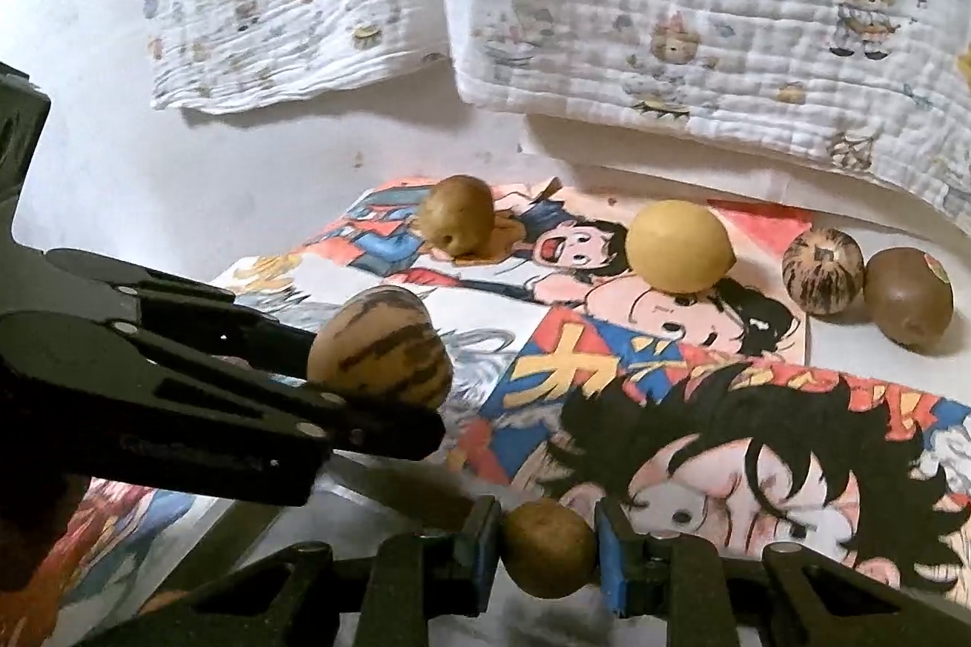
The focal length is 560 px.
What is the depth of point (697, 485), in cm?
21.0
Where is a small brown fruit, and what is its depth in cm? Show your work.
Pixel: (456, 217)
Edges: (428, 195), (491, 234)
Size in pixels = √((491 - 428)² + (234 - 195)²) = 74 px
Physical size ≈ 5.0 cm
Distance = focal length · physical size / size in pixels = 560 · 5.0 / 74 = 37.8 cm
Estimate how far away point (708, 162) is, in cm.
34.5
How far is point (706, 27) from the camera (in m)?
0.279
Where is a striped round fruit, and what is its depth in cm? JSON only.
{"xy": [823, 261], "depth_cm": 27.5}
